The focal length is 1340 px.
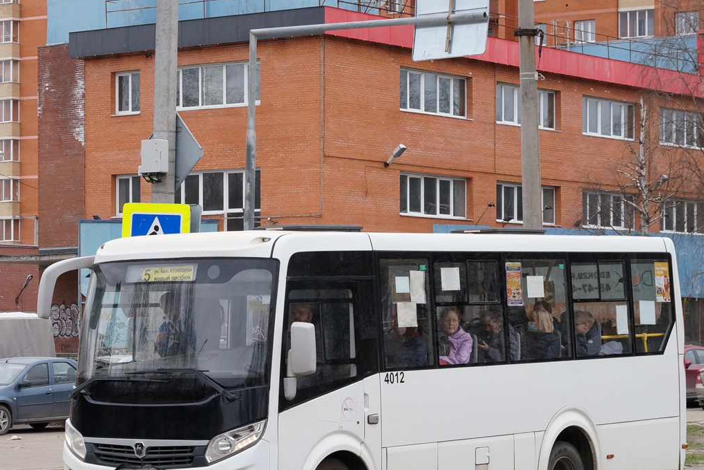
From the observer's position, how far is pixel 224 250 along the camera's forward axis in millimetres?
10645

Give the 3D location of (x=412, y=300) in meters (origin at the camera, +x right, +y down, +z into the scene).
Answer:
(0.53, 0.57, 11.62)

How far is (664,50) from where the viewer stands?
48.2m

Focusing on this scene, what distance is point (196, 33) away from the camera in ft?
138

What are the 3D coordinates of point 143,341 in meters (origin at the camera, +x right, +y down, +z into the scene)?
(-1.65, 0.84, 10.61)

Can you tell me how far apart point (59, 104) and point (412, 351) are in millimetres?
52044

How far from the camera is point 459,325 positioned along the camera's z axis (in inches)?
471

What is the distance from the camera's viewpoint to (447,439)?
11599mm

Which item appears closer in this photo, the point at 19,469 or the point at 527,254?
the point at 527,254

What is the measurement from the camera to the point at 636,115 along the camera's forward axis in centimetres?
4931

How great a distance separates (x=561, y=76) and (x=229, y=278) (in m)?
37.3

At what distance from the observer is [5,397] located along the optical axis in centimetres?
2697

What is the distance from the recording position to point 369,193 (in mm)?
40744

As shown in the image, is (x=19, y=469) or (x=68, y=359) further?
(x=68, y=359)

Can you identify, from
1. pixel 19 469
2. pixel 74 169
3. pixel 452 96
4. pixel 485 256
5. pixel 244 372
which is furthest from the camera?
pixel 74 169

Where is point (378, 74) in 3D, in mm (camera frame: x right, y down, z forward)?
(827, -4919, 41294)

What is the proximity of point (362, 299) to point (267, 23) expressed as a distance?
3060 cm

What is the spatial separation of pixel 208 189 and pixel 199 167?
0.74m

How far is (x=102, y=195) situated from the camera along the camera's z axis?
43144 millimetres

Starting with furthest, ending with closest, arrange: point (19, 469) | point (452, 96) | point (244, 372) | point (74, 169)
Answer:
point (74, 169) > point (452, 96) > point (19, 469) > point (244, 372)

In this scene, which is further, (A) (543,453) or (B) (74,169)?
(B) (74,169)

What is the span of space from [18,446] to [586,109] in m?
29.4

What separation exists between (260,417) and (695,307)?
42.6 m
